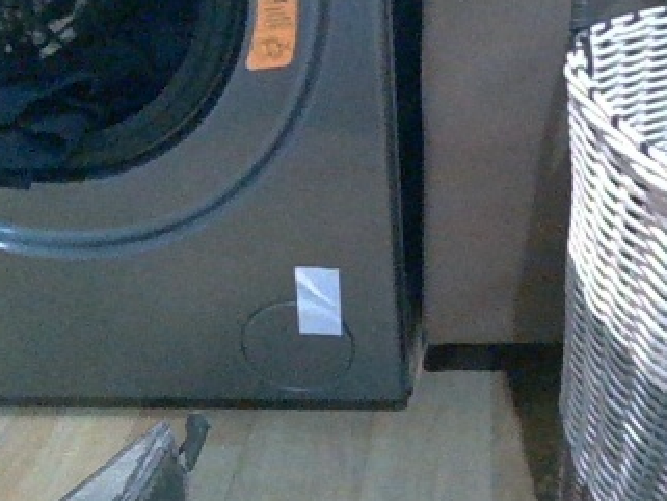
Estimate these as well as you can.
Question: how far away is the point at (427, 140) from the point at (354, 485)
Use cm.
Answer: Around 33.5 centimeters.

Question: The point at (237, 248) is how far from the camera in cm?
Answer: 72.2 centimeters, roughly.

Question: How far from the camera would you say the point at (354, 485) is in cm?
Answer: Estimated at 78.6 centimeters.

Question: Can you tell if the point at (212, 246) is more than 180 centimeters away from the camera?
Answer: No

